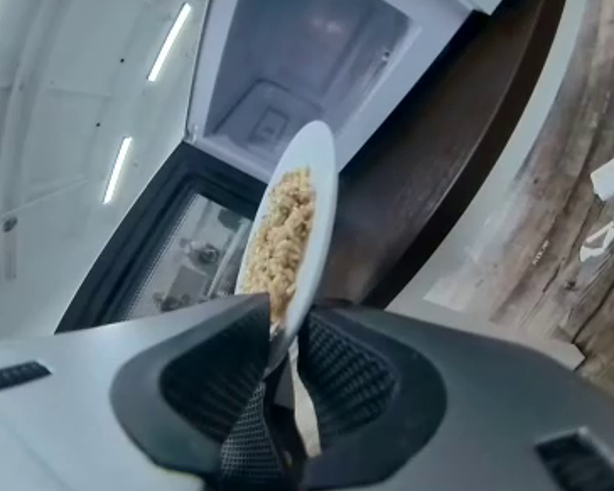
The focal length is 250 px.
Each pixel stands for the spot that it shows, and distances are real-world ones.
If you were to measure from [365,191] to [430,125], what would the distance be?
107mm

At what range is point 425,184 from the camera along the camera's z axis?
19.2 cm

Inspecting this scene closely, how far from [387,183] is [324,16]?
0.375m

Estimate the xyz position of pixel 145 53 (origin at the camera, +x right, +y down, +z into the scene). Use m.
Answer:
(-2.527, -2.842, 2.713)

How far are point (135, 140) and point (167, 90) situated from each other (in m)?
1.112

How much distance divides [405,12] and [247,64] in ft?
1.060

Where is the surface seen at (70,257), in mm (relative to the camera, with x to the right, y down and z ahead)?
(-4372, 519, 3768)

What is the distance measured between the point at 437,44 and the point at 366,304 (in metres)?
0.244

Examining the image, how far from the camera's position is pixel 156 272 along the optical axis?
0.301 meters

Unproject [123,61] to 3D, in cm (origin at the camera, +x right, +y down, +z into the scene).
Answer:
(-265.6, -247.9, 244.8)

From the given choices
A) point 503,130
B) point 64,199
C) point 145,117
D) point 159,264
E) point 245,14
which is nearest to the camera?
point 503,130

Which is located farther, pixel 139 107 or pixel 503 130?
pixel 139 107

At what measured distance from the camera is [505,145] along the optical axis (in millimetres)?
149

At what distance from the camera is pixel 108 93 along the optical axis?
2.628 metres

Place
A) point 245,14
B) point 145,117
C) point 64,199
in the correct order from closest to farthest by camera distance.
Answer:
point 245,14 < point 64,199 < point 145,117

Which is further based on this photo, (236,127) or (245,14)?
(236,127)

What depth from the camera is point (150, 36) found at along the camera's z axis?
253.7 cm

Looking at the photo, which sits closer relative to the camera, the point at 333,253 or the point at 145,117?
the point at 333,253

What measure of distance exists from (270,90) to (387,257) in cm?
45.3

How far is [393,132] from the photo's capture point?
0.895 ft

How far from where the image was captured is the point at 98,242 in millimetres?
4004

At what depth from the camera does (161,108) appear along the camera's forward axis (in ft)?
12.098

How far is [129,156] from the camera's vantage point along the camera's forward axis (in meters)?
3.814
